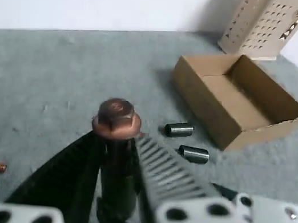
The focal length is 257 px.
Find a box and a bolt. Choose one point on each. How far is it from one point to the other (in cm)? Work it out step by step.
Box: at (196, 88), depth ≈ 38.2 cm
Bolt: at (116, 117), depth ≈ 10.4 cm
Offset in the image plane ≈ 11.3 cm
Depth offset = 38.2 - 10.4 = 27.8 cm
Total distance = sqrt(offset in the image plane^2 + depth offset^2) = sqrt(11.3^2 + 27.8^2) = 30.0 cm
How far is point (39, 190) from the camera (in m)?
0.085
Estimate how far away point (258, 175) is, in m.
0.332
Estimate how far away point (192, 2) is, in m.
0.555
